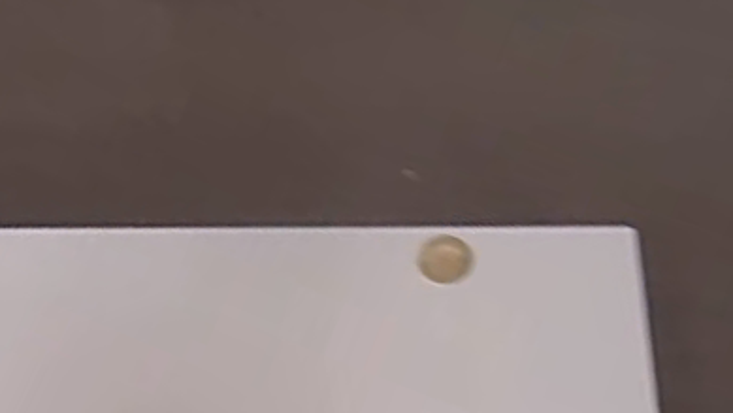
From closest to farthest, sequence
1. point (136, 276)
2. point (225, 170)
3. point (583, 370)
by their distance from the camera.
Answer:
point (583, 370)
point (136, 276)
point (225, 170)

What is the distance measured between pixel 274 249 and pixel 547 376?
0.619 feet

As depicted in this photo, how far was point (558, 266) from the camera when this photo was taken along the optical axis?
0.636 m

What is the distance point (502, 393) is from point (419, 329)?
65 millimetres

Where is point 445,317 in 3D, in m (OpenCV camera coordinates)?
(0.048, 0.068, 0.641)

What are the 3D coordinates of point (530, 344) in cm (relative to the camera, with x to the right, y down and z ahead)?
(9.7, 8.2, 61.9)

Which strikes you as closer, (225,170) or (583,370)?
(583,370)

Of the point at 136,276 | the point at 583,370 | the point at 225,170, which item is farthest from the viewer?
the point at 225,170

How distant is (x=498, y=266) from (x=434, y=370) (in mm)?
74

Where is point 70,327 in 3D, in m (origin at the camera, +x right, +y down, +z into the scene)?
(-0.177, 0.073, 0.649)

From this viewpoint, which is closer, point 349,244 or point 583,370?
point 583,370

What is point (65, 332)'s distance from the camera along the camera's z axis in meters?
0.648

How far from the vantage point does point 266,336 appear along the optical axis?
26.00 inches

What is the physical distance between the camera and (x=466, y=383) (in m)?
0.627

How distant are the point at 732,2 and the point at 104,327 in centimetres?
67.3

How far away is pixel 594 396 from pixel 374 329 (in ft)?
0.466

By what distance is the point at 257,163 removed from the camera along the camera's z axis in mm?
1046

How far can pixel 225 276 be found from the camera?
0.668m

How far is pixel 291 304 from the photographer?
2.176 ft

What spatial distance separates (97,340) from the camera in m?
0.651

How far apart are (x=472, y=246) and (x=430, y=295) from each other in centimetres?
4.0

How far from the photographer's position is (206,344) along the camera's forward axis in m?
0.659
